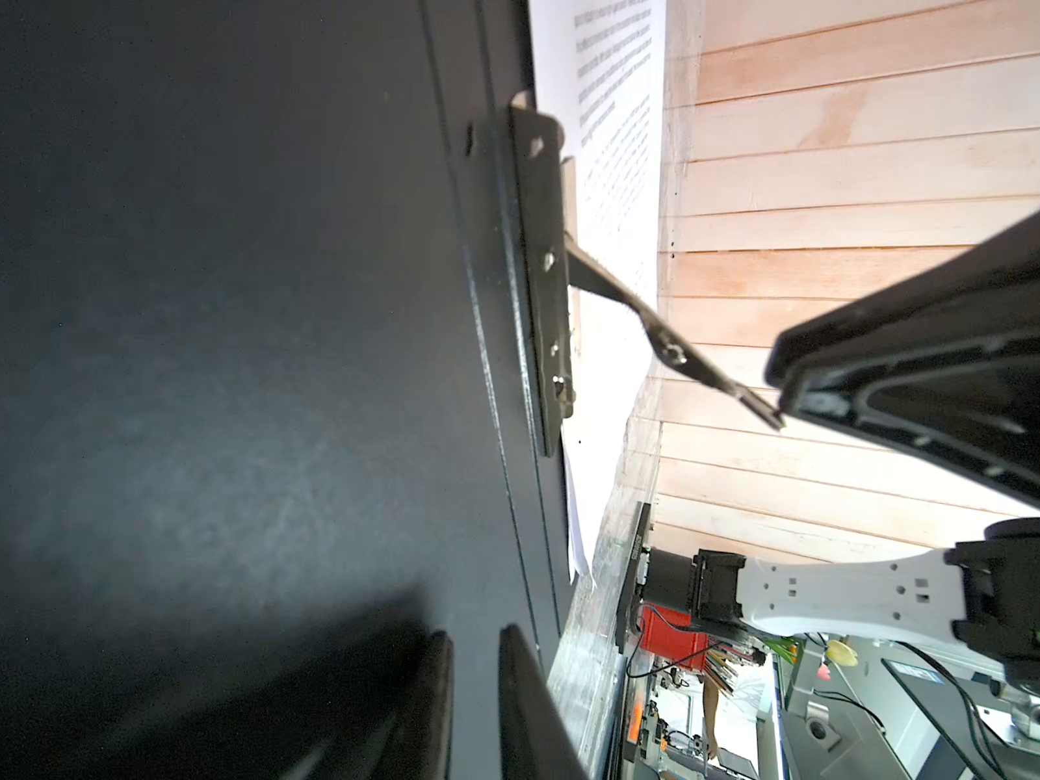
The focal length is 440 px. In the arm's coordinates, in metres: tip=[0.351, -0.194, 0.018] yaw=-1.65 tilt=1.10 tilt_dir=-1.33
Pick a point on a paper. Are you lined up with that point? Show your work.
Paper: pixel (598, 44)
Where the gripper would land if lowered straight down: (439, 640)
Error right in the picture ≈ 0.082 m
Error up in the picture ≈ 0.146 m
Picture right, in the arm's axes = (cos(yaw), sin(yaw)) = (cos(-1.65), sin(-1.65)) = (-0.079, -0.997)
Picture up, in the arm's axes = (-sin(yaw), cos(yaw)) = (0.997, -0.079)
Move = error right * picture right + error up * picture up = 0.082 * (-0.079, -0.997) + 0.146 * (0.997, -0.079) = (0.139, -0.093) m
Target = tip + move = (0.351, -0.194) + (0.139, -0.093) = (0.490, -0.287) m
Distance to move = sqrt(0.139^2 + (-0.093)^2) = 0.167 m
Lined up (within 0.02 m)? 0.167 >= 0.02, so no
